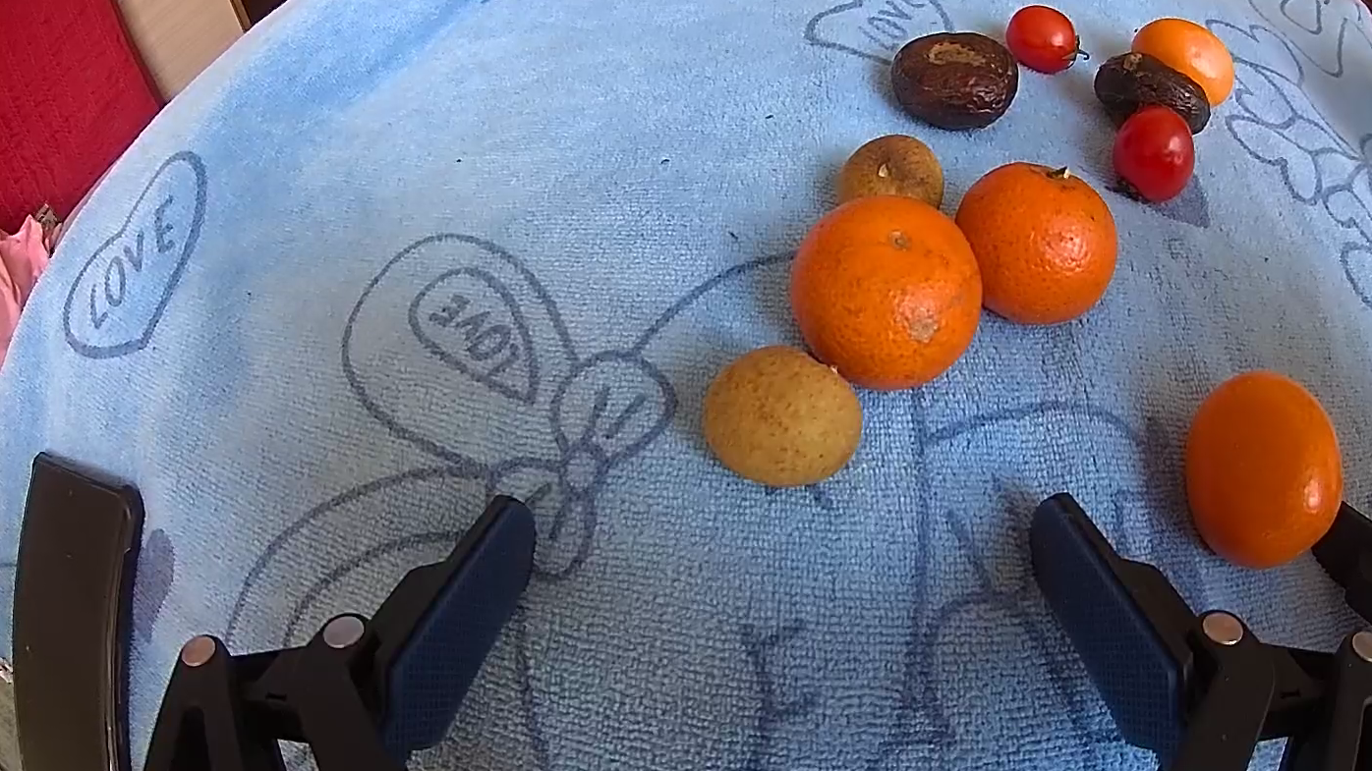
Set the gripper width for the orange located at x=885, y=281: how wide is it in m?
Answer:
0.036 meters.
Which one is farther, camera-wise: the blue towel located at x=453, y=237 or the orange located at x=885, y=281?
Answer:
The blue towel.
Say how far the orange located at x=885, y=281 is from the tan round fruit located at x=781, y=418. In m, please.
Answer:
0.031 meters.
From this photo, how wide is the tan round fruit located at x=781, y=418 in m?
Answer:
0.027 meters.
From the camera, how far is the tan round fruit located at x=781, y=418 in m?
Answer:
0.100 meters.
